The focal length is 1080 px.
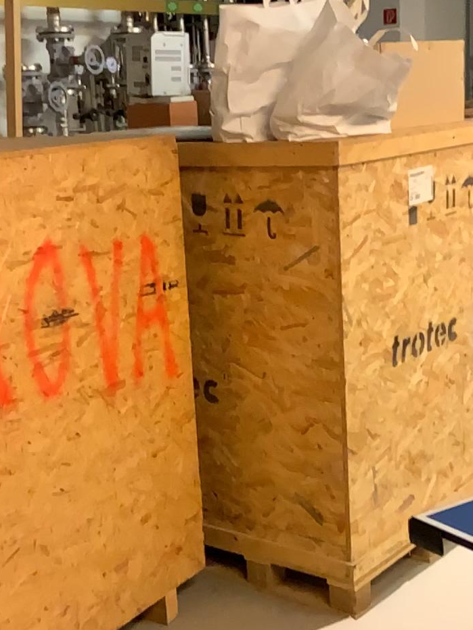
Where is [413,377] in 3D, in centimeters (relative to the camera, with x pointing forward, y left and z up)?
(332, -54, -19)

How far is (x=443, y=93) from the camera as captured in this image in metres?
3.18

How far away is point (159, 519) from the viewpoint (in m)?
3.13

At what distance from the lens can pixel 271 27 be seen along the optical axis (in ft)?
9.71

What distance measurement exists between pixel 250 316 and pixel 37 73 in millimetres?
1949

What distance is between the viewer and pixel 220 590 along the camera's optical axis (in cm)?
336

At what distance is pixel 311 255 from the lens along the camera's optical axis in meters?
2.99

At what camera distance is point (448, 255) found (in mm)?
3441

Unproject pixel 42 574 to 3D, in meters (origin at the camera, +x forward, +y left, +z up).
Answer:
(2.69, 0.48, -0.65)

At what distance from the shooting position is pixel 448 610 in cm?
311

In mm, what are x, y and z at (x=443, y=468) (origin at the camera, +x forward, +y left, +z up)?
(3530, -679, -505)

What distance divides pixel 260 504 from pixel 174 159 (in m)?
1.07

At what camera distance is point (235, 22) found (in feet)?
9.91

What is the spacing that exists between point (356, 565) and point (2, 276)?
1.40 metres

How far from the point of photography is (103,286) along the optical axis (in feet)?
9.24
